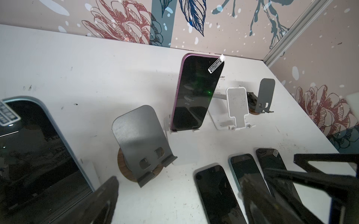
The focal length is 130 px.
Question: How far must I push the gripper forward so the fingertips line up with the blue-rimmed dark phone at (x=38, y=151) in centimetres?
Answer: about 2.2 cm

Question: I'm trying to aim at the blue-rimmed dark phone at (x=38, y=151) — tell me the sideways and up/down shift. Report lengths in centimetres.
Answer: 12.0 cm left, 0.8 cm up

